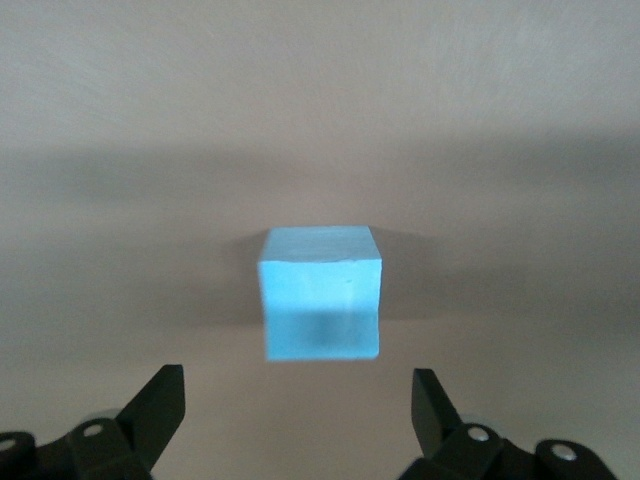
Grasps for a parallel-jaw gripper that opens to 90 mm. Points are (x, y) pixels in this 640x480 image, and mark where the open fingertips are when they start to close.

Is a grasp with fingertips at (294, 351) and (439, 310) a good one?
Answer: No

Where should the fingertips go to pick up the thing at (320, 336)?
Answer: [[251, 287], [390, 283]]

